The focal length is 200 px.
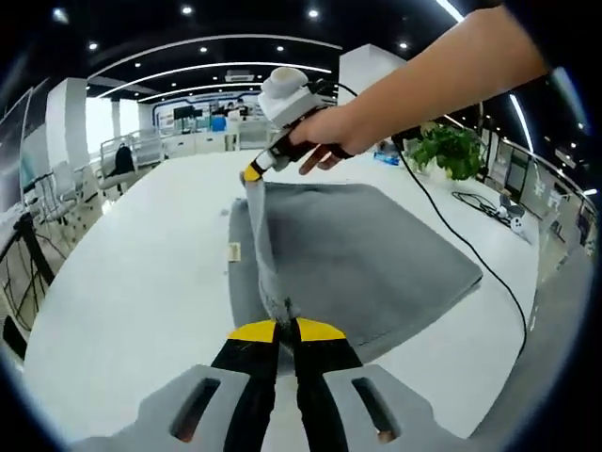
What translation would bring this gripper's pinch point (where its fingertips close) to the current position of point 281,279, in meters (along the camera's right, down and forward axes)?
(-0.012, 0.004, 0.090)

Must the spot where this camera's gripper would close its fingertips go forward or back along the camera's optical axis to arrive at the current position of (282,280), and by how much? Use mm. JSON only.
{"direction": "forward", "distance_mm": 88}

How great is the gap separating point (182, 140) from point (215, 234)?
2.598 m

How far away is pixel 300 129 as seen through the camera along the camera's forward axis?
0.233m

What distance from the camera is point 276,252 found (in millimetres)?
253

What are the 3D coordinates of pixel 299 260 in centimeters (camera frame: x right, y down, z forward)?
(0.5, 3.8, 24.3)

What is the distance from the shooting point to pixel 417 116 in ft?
0.446

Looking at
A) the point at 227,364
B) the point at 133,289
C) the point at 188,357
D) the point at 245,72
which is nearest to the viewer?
the point at 227,364

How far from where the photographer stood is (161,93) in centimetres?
433.3

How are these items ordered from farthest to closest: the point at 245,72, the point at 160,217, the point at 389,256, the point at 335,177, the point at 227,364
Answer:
the point at 245,72, the point at 335,177, the point at 160,217, the point at 389,256, the point at 227,364

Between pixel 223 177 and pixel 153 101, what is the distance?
7269mm

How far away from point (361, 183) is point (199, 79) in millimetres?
6865

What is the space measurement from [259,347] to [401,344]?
14.1 centimetres

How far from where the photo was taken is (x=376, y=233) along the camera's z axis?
31.1 cm

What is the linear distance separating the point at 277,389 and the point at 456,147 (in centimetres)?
92.6

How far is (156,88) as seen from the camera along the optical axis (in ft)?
13.018

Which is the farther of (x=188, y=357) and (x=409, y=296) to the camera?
(x=409, y=296)

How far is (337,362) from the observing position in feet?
0.219

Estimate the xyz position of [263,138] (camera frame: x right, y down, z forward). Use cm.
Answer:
(-42.6, -121.8, 248.1)

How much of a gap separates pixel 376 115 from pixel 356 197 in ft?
0.972

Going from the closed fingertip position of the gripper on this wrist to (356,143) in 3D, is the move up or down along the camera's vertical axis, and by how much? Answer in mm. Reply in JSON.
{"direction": "up", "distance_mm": 147}

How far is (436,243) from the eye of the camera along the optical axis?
0.291 meters

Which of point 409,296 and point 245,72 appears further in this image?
point 245,72

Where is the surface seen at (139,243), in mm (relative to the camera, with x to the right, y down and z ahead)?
(-248, 23, 247)

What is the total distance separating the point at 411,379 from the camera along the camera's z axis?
0.109 m

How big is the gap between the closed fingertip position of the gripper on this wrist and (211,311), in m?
0.095

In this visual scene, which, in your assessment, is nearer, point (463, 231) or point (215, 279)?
point (215, 279)
